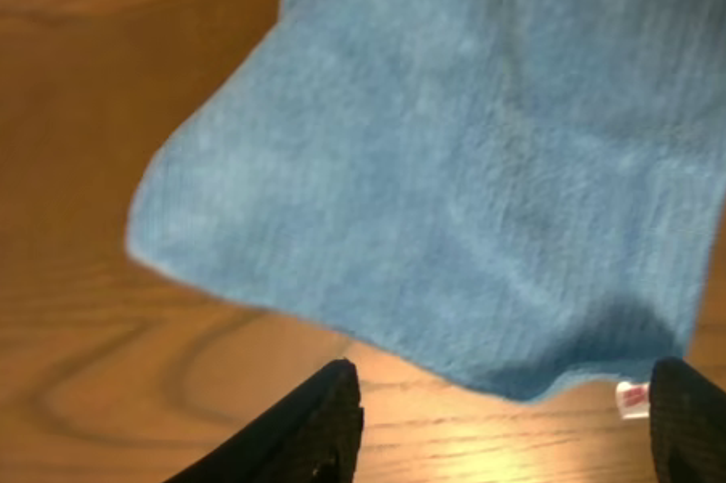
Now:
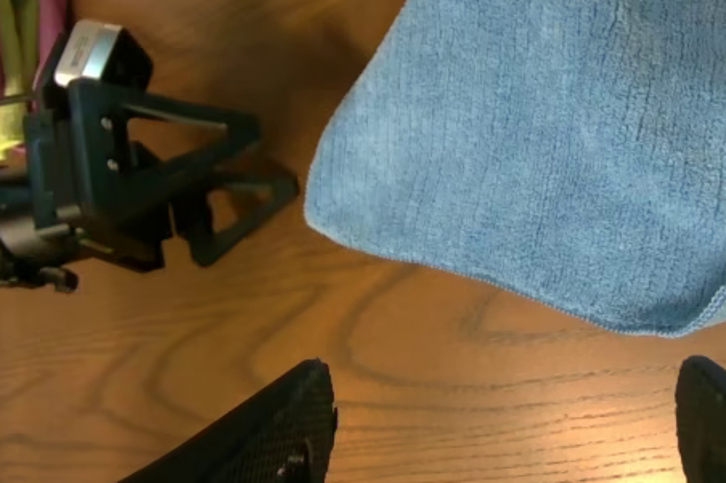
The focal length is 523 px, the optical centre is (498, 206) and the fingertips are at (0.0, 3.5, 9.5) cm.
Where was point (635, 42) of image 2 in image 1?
[507, 132]
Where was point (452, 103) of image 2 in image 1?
[315, 152]
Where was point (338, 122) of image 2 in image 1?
[174, 151]
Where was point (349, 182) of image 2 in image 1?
[187, 216]
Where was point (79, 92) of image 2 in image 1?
out of view
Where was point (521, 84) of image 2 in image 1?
[393, 147]
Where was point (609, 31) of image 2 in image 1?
[486, 121]
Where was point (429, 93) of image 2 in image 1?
[291, 138]
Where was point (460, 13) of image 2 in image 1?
[331, 64]
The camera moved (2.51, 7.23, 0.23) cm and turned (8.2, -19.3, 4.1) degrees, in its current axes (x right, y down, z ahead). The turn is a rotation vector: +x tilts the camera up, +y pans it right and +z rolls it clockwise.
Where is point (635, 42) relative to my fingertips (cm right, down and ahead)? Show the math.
In image 1: (507, 132)
Lens distortion: small
Corrected for the turn = (507, 132) rotated by (-8.2, 19.3, -4.1) degrees = (687, 199)
Disparity in y = 199 - 42 = 157 px
Pixels from centre = 199 - 206 = -7 px
Depth = (focal length * move down - pixels from centre * move ahead) / disparity = (523 * 7.23 - (-7) * 0.23) / 157 = (3781.29 - (-1.61)) / 157 = 3782.9 / 157 = 24.1 cm
Right of the camera = (x - centre x) * depth / focal length = (635 - 498) * 24.1 / 523 = 6.3 cm
Down from the camera = (y - centre y) * depth / focal length = (42 - 206) * 24.1 / 523 = -7.6 cm
Offset = (right, down, depth) - fingertips = (6.3, -7.6, 24.1) - (0.0, 3.5, 9.5) = (6.3, -11.1, 14.6) cm
Between the fingers? no
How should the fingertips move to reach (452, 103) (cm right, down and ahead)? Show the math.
In image 1: (315, 152)
Lens distortion: small
Corrected for the turn = (315, 152) rotated by (-8.2, 19.3, -4.1) degrees = (498, 235)
Disparity in y = 235 - 103 = 132 px
Pixels from centre = 235 - 206 = 29 px
Depth = (focal length * move down - pixels from centre * move ahead) / disparity = (523 * 7.23 - 29 * 0.23) / 132 = (3781.29 - 6.67) / 132 = 3774.62 / 132 = 28.6 cm
Right of the camera = (x - centre x) * depth / focal length = (452 - 498) * 28.6 / 523 = -2.5 cm
Down from the camera = (y - centre y) * depth / focal length = (103 - 206) * 28.6 / 523 = -5.6 cm
Offset = (right, down, depth) - fingertips = (-2.5, -5.6, 28.6) - (0.0, 3.5, 9.5) = (-2.5, -9.1, 19.1) cm
Between the fingers? no
